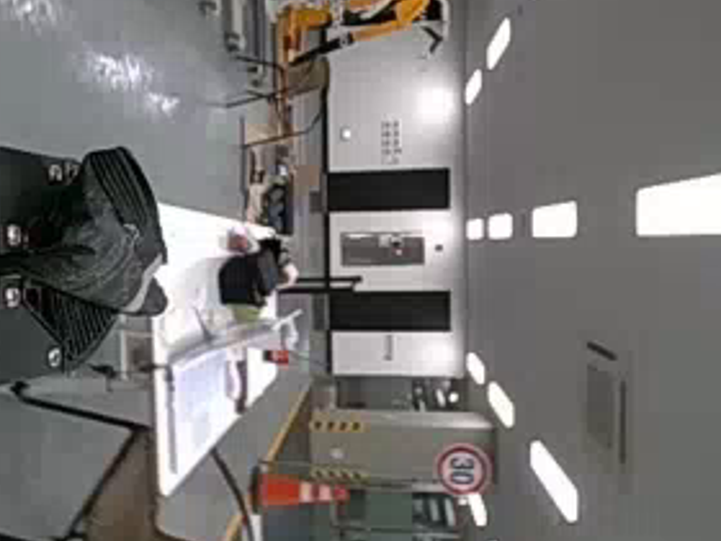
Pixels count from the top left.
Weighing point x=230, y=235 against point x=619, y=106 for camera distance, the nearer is point x=230, y=235.
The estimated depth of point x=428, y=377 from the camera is 8.81 m.
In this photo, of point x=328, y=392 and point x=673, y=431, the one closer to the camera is point x=673, y=431.
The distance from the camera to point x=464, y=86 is 8.34 m.
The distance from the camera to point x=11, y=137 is 1.74 m.
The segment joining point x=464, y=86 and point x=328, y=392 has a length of 5.09 m.
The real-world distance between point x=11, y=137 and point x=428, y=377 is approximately 7.69 m.
